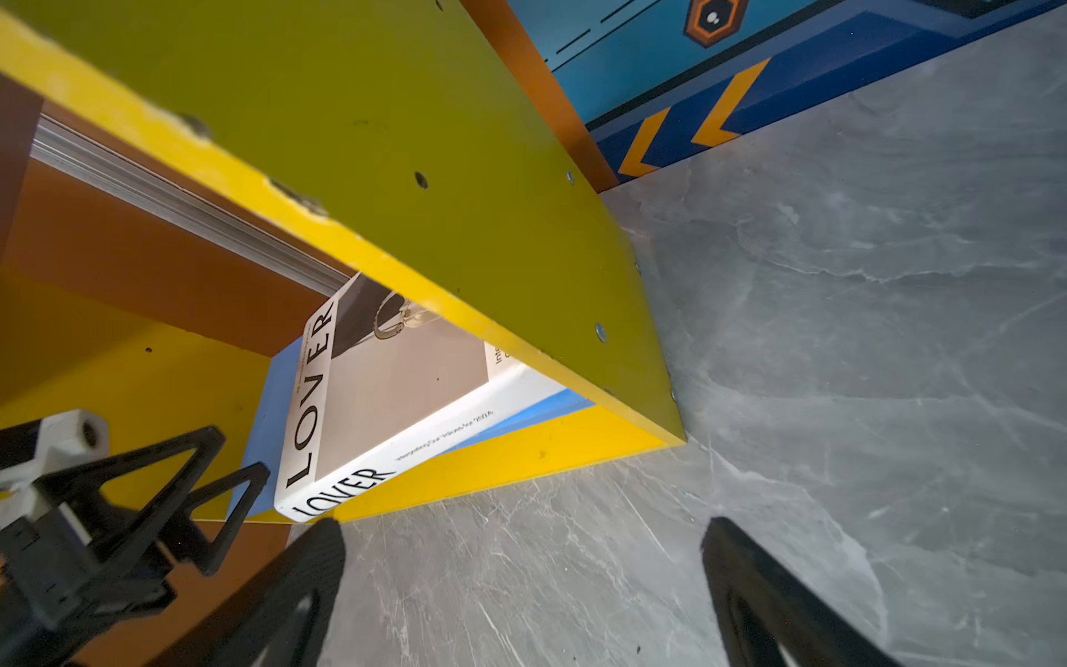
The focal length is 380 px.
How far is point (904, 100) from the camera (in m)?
0.289
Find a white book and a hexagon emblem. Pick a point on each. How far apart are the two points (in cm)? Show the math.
White book: at (402, 387), depth ≈ 23.6 cm
Hexagon emblem: at (717, 29), depth ≈ 30.5 cm
Difference across the image ≈ 35.2 cm
Depth difference = 30.5 − 23.6 = 6.9 cm
Straight-line distance = √(difference across the image² + depth difference²) = √(35.2² + 6.9²) = 35.9 cm
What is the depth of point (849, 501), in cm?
22.8
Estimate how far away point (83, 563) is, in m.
0.189
